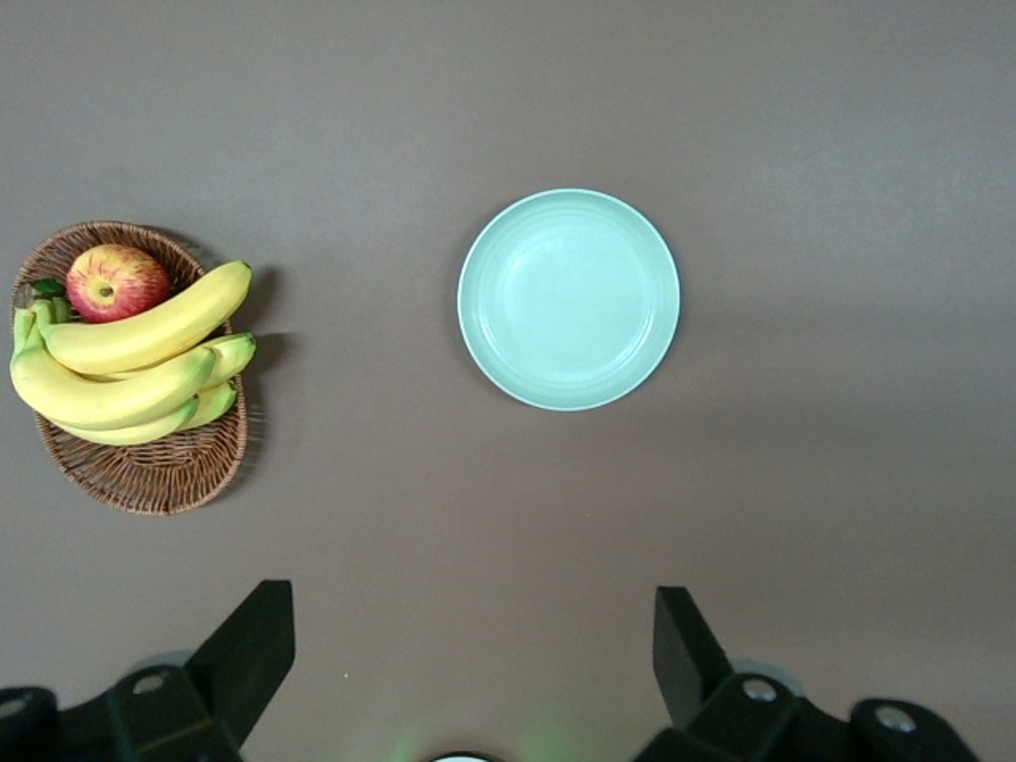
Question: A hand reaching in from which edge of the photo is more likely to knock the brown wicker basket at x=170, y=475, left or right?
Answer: left

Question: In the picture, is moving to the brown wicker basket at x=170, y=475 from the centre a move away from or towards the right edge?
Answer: away from

